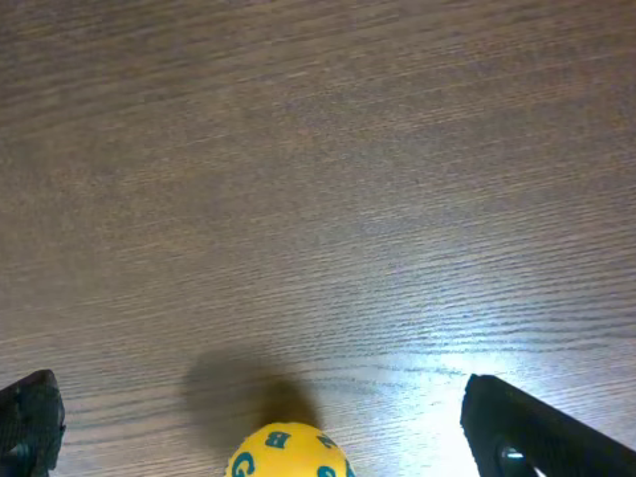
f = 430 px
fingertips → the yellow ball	5 inches
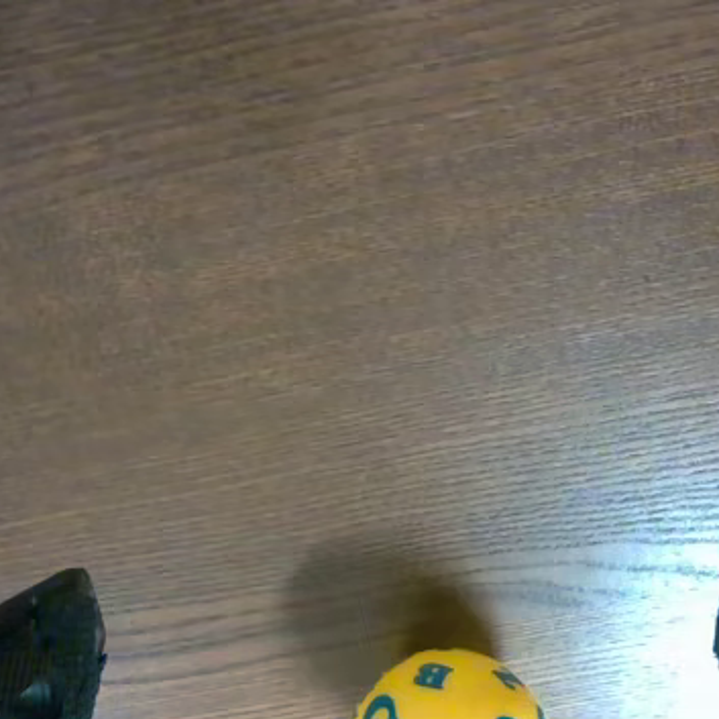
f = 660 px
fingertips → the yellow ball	5 inches
